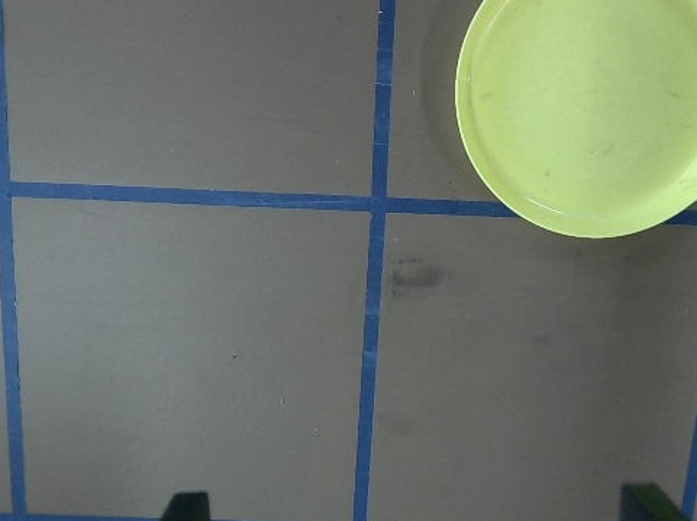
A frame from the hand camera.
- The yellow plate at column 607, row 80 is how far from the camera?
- 42.4 cm or so.
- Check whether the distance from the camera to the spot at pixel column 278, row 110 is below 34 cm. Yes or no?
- No
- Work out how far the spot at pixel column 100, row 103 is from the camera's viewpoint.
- The depth is 43.0 cm.
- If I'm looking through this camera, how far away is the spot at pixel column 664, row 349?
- About 46.4 cm.
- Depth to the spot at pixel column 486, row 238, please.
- Approximately 44.8 cm.
